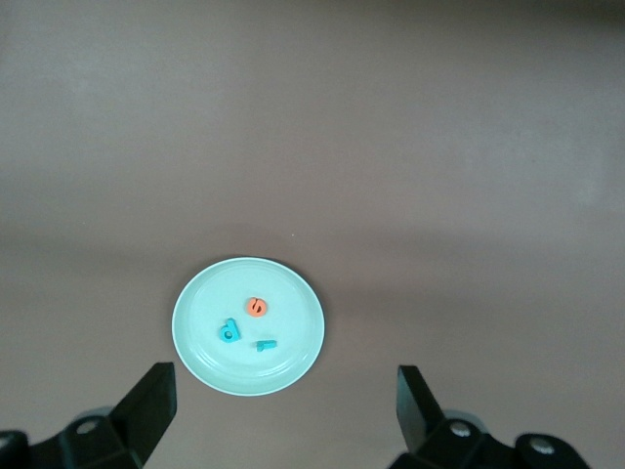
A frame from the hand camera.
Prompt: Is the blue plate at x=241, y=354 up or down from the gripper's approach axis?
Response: down

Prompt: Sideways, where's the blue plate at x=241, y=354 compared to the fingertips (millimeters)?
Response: left 88

